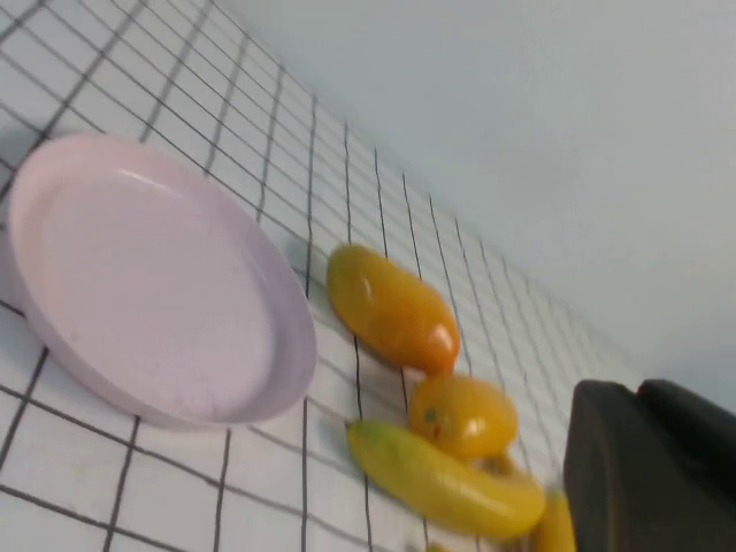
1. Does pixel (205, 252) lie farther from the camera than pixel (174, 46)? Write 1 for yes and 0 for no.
0
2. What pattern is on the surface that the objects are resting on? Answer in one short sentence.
The objects are resting on a white surface with a grid of dark lines.
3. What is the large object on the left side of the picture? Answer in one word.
Plate
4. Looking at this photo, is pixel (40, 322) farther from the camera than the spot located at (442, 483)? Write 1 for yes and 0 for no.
0
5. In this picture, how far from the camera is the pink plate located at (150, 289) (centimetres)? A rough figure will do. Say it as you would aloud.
thirty-seven centimetres
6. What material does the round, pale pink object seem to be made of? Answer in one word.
Plastic
